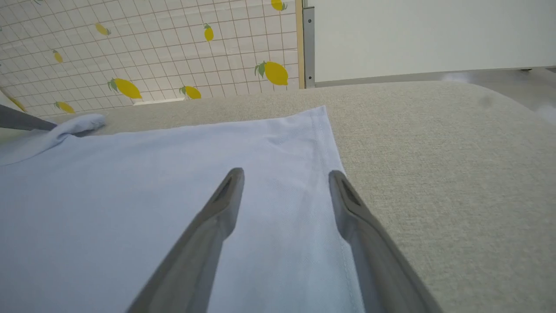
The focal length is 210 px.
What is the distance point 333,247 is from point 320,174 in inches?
2.38

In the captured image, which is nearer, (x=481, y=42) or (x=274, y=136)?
(x=274, y=136)

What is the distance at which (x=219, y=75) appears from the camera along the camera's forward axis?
0.793m

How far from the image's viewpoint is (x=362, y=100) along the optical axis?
0.912ft

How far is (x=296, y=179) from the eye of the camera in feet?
0.576

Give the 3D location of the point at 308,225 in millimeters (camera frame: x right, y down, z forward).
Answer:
(20, 47, 144)

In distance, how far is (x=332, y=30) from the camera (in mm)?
845

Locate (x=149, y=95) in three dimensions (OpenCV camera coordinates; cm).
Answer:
(-52.1, -24.2, 85.2)

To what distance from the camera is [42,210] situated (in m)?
0.176

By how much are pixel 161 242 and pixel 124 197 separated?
66mm

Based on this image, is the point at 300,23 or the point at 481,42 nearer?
the point at 300,23

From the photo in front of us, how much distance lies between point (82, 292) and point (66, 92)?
1098 mm

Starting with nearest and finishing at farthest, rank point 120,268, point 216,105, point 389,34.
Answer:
point 120,268 < point 216,105 < point 389,34

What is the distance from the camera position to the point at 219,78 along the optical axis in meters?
0.800

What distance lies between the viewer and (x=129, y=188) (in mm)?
187

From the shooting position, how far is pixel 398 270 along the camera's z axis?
61 millimetres

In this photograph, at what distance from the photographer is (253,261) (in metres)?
0.131

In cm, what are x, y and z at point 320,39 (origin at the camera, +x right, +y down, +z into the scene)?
(16.9, -47.2, 86.8)

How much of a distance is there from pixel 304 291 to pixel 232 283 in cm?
4.2

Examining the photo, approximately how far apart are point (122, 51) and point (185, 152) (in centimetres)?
78.8

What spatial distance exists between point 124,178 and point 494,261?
0.931ft

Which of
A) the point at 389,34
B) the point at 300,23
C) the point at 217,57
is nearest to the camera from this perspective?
the point at 300,23
